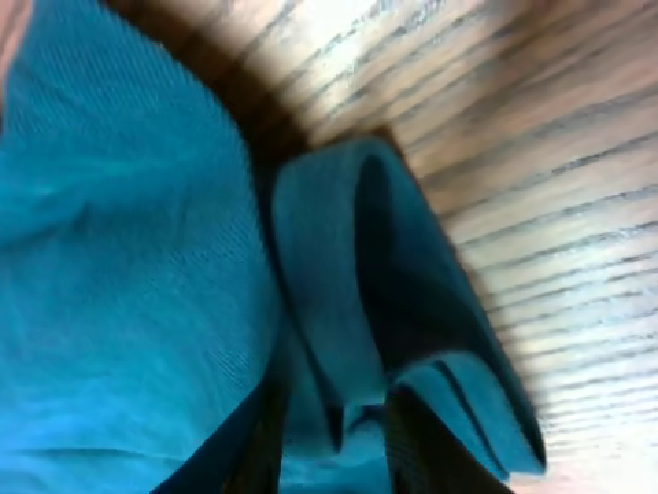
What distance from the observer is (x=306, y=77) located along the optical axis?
91mm

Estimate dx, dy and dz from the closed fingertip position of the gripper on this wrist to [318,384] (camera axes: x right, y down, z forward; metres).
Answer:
(-0.003, -0.002, 0.010)

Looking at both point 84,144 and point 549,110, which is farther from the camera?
point 84,144

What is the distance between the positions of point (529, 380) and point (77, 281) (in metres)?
0.13

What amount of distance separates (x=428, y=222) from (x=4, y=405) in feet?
0.55

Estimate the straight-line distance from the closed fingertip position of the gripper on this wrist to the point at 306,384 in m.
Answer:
0.01

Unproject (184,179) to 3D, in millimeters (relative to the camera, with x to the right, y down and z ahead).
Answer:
(-34, -16, 105)

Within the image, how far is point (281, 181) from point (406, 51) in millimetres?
36

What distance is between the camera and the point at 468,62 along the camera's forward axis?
8.1cm

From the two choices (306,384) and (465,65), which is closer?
(465,65)

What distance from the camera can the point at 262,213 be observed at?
0.10 meters

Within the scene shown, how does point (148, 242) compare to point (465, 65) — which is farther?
point (148, 242)

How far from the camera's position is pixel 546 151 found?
3.40 inches

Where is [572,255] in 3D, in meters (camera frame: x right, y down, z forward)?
(0.054, 0.002, 0.098)

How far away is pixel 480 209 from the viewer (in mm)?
97

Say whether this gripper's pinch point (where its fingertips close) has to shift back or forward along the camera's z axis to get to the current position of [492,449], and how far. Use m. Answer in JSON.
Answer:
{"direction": "forward", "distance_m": 0.026}

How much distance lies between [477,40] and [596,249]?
0.05 m

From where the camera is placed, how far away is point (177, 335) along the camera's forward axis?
0.12 metres

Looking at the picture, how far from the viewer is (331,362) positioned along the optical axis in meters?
0.10

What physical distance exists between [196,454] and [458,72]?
78 millimetres

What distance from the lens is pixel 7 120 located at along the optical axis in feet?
0.34

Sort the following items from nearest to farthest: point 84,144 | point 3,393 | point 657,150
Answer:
1. point 657,150
2. point 84,144
3. point 3,393

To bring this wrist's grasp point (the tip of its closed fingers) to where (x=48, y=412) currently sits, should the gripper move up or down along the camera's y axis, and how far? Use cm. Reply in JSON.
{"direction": "down", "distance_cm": 2.5}

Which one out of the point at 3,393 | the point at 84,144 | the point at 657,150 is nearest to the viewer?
the point at 657,150

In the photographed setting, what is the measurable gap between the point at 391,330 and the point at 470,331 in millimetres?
19

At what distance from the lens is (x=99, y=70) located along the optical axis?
0.09 m

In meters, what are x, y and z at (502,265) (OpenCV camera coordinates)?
(0.041, 0.004, 0.104)
